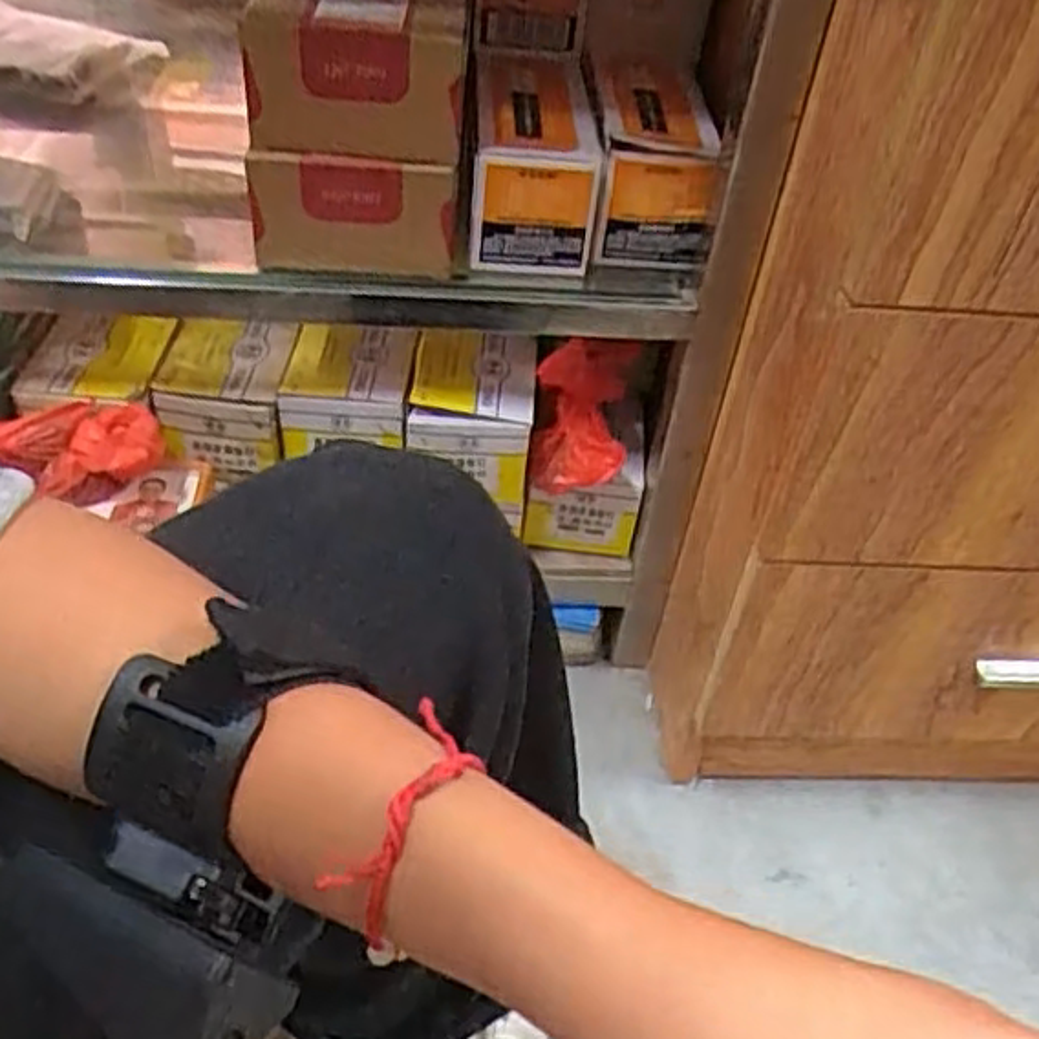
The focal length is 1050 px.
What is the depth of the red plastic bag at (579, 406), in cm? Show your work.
Opposite edges: (590, 339), (579, 489)
Physical span ≈ 10.7 cm
Apparent span = sqrt((590 - 579)^2 + (489 - 339)^2) = 150 px
Depth = focal length * physical span / apparent span = 1050 * 10.7 / 150 = 74.9 cm
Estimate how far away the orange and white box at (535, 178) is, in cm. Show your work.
Opposite edges: (542, 55), (532, 276)
Physical span ≈ 14.2 cm
Apparent span = sqrt((542 - 532)^2 + (276 - 55)^2) = 221 px
Depth = focal length * physical span / apparent span = 1050 * 14.2 / 221 = 67.5 cm
